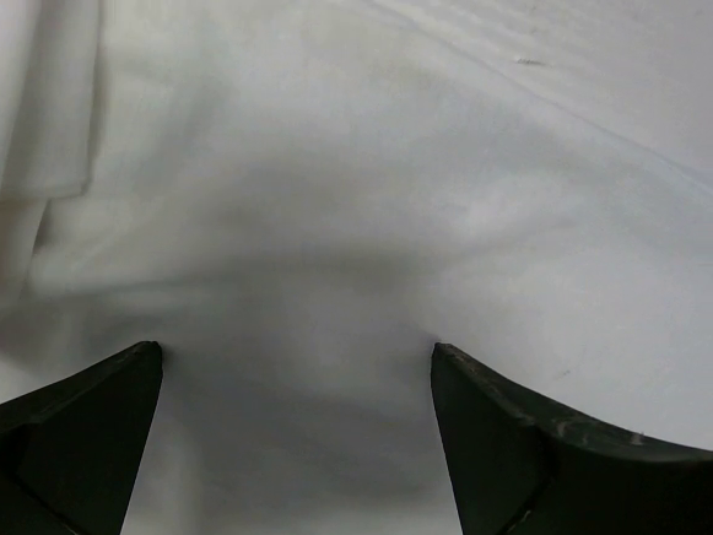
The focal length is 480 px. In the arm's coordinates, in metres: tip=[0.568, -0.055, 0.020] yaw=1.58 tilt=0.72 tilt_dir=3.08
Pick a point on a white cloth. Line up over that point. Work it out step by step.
White cloth: at (322, 196)
Where the gripper would land: (293, 352)
Gap right in the picture ≈ 0.008 m
Gap up in the picture ≈ 0.048 m
Picture right, in the arm's axes = (cos(yaw), sin(yaw)) = (cos(1.58), sin(1.58)) = (-0.009, 1.000)
Picture up, in the arm's axes = (-sin(yaw), cos(yaw)) = (-1.000, -0.009)
Move = gap right * picture right + gap up * picture up = 0.008 * (-0.009, 1.000) + 0.048 * (-1.000, -0.009) = (-0.048, 0.008) m
New position = tip + move = (0.568, -0.055) + (-0.048, 0.008) = (0.520, -0.047) m
Length of the move = sqrt((-0.048)^2 + 0.008^2) = 0.049 m
Lined up before moving (within 0.02 m)? 0.049 >= 0.02, so no
